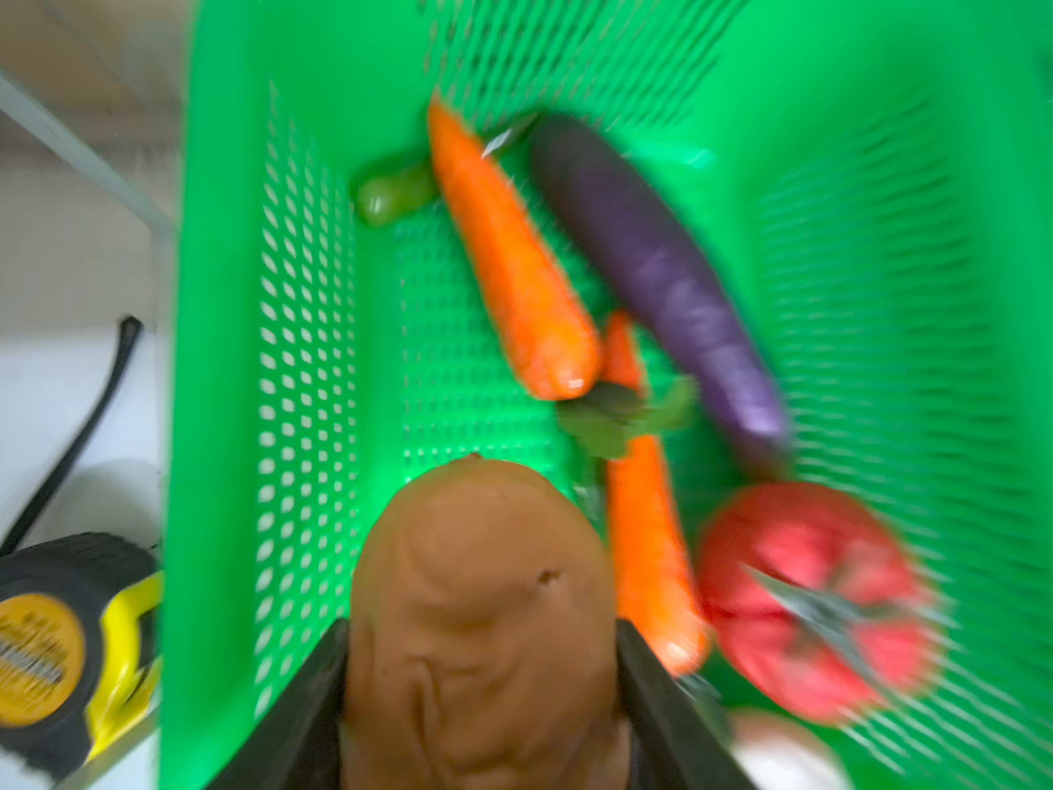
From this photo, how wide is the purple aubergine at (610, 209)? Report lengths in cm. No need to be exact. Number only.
4
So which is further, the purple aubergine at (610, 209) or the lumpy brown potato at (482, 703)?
purple aubergine
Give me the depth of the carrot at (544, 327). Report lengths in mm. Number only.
179
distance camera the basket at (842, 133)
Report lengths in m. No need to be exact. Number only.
0.19
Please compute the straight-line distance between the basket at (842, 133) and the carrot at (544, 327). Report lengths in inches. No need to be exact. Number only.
6
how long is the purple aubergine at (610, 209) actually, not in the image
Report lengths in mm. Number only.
173
